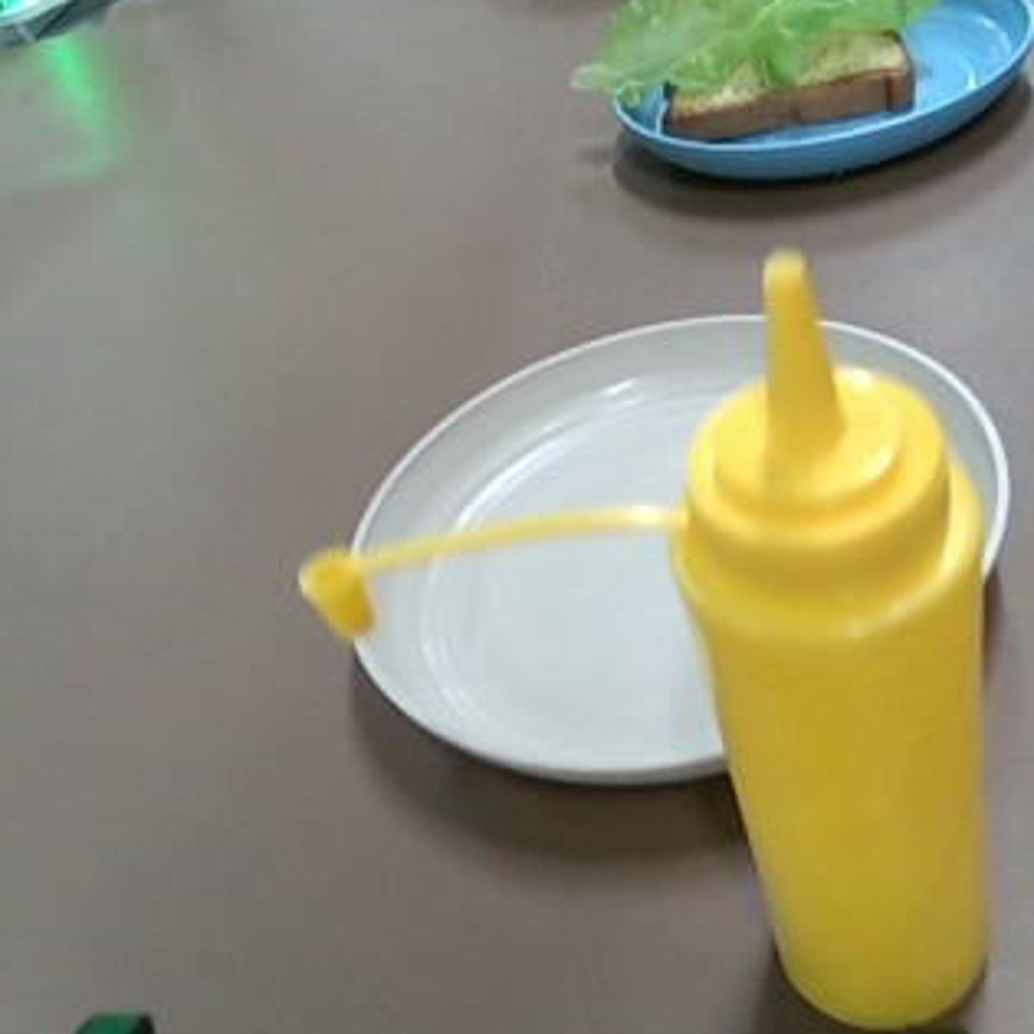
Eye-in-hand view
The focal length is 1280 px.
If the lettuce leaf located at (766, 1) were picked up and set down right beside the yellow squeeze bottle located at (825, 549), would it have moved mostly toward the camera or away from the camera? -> toward the camera
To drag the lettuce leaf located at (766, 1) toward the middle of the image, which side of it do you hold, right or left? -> left
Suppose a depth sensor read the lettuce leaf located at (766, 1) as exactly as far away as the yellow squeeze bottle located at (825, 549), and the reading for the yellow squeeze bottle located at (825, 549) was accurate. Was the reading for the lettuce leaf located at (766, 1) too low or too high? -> too low
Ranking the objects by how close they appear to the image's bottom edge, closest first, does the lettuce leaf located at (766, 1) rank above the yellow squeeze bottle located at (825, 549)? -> no
